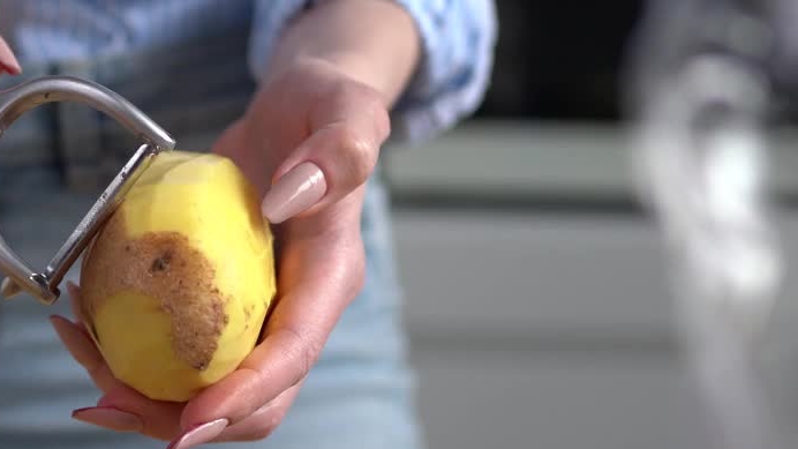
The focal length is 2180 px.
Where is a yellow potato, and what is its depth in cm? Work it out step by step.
Position in the image: (180, 276)
Edge pixels: (151, 397), (210, 155)
Apparent size = √((210 - 151)² + (397 - 155)²) = 249 px
Physical size ≈ 8.3 cm
Distance = focal length × physical size / apparent size = 2180 × 8.3 / 249 = 72.7 cm
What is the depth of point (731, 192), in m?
1.163
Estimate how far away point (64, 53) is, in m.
0.875
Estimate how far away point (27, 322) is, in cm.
86.1
